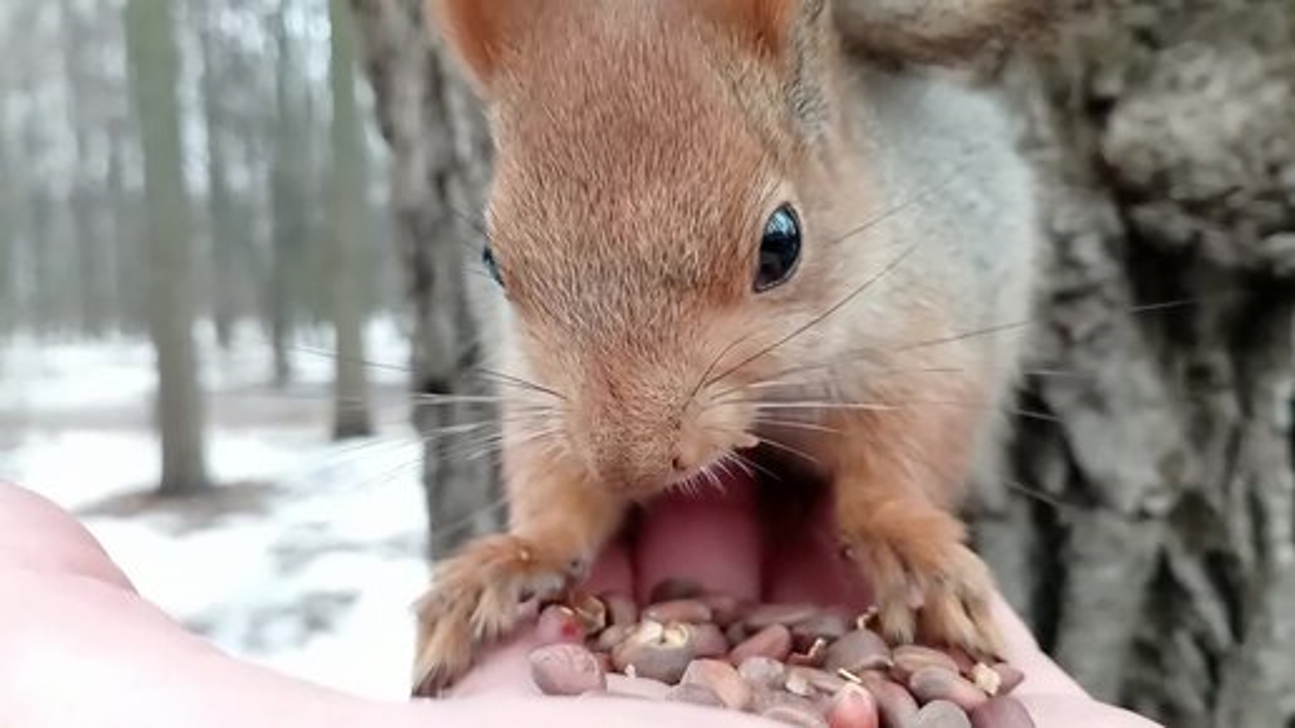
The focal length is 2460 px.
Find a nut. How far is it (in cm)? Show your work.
Location: (944, 689)
Opposite edges: (909, 679), (987, 699)
Span in pixels = √((987 − 909)² + (699 − 679)²) = 81 px
Real span ≈ 1.2 cm
Depth = focal length × real span ÷ span in pixels = 2460 × 1.2 ÷ 81 = 36.4 cm
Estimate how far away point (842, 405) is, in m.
0.417
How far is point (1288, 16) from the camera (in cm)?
45.4
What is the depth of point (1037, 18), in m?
0.471
